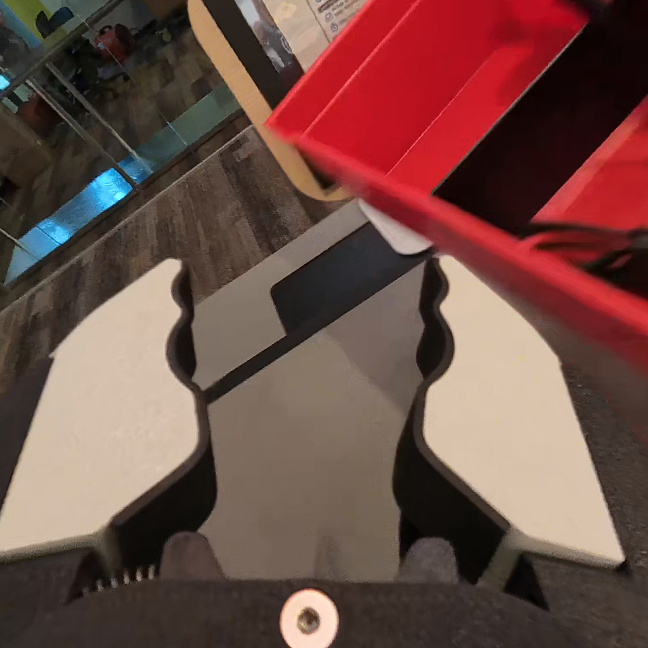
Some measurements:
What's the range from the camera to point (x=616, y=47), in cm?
around 22.1 centimeters

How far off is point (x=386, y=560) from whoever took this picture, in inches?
around 15.3 inches

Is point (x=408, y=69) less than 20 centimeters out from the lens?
no

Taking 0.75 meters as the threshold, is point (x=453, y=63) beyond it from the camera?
no

